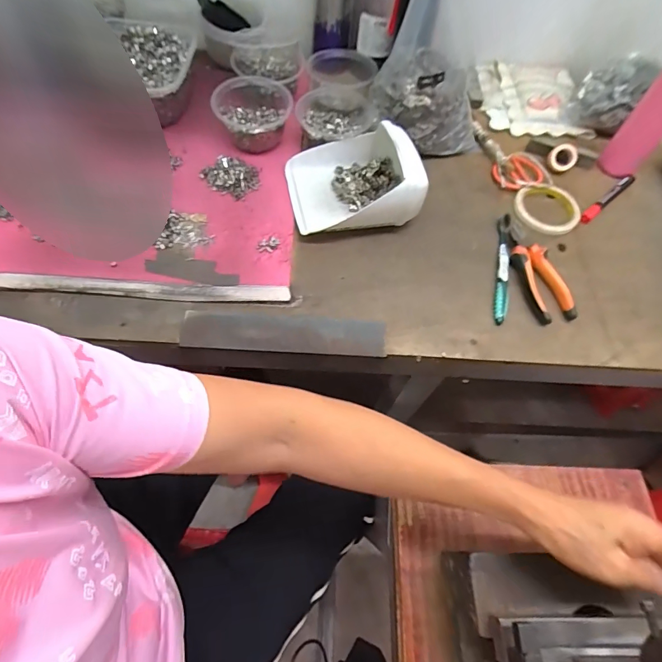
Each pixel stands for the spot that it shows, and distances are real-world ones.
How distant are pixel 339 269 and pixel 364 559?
0.78 meters

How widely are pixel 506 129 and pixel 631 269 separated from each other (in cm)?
31.0

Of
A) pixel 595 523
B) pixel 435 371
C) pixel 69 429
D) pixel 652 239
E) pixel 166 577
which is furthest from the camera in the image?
pixel 652 239

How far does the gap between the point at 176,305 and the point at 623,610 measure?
543 mm

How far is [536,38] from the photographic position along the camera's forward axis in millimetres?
723

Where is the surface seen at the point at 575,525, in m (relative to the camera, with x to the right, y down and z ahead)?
(0.187, 0.149, 0.315)

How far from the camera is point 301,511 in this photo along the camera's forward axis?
559mm

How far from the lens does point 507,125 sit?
2.359 feet

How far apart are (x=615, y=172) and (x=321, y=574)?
74.0 cm

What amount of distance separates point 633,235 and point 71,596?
2.500 feet

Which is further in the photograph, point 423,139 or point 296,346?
point 423,139

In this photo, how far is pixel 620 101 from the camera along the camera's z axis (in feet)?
2.18

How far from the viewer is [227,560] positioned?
0.54 meters

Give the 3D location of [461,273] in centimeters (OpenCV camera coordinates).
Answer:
(17.9, -7.8, 56.4)

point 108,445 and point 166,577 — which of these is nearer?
point 108,445

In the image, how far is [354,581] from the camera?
975 millimetres

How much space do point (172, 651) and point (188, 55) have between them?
762mm

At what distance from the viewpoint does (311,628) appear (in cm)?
93.9

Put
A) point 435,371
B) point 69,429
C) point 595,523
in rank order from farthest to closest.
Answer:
point 435,371, point 595,523, point 69,429

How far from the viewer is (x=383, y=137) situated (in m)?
0.59

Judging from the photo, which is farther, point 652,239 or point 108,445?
point 652,239

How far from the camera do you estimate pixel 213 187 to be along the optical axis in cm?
58.9

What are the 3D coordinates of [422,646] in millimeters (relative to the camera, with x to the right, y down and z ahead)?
(89, 306, 400)
